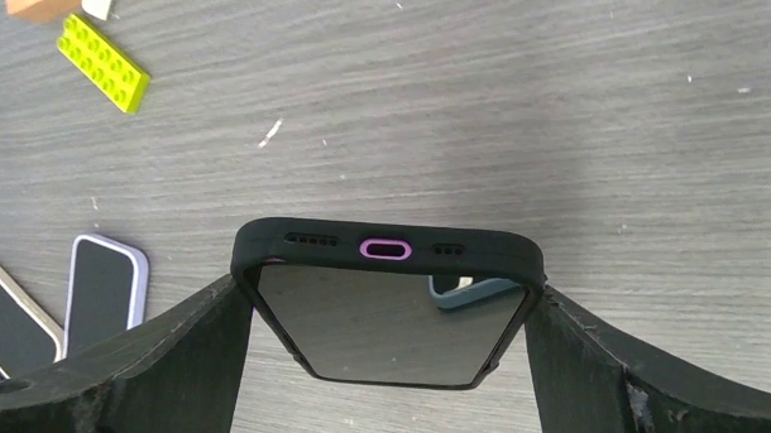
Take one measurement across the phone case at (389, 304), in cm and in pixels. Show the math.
Physical span ≈ 7.0 cm
Endpoints: (248, 296), (527, 313)
Apparent span = sqrt((527 - 248)^2 + (313 - 296)^2) = 280 px
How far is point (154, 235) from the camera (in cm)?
40.3
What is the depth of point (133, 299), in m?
0.401
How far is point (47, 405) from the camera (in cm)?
6.3
